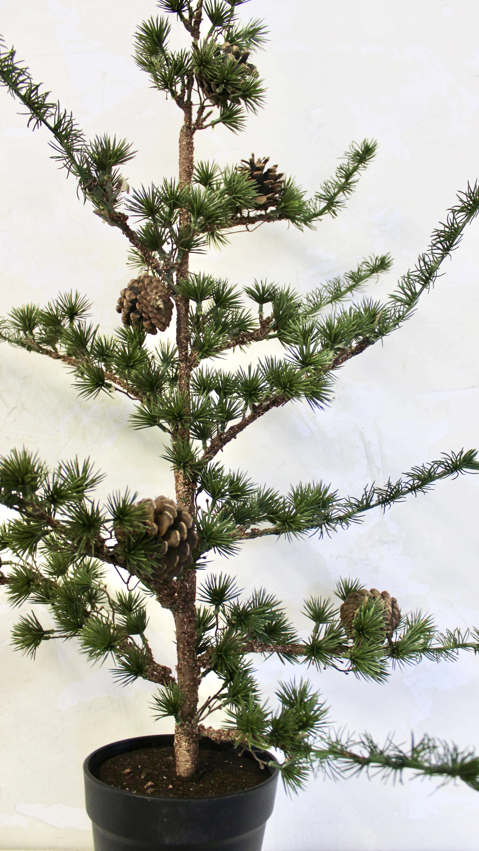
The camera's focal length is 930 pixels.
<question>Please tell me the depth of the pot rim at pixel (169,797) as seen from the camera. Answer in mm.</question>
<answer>684 millimeters</answer>
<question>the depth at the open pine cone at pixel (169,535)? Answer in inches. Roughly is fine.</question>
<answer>24 inches</answer>
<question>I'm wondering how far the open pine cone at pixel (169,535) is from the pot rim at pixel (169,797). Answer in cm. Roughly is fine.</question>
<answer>21 centimeters</answer>
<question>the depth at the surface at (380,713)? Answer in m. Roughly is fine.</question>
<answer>0.98 meters</answer>
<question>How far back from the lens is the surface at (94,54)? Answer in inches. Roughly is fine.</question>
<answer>39 inches</answer>
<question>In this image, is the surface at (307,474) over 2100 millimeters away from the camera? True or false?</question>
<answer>false</answer>
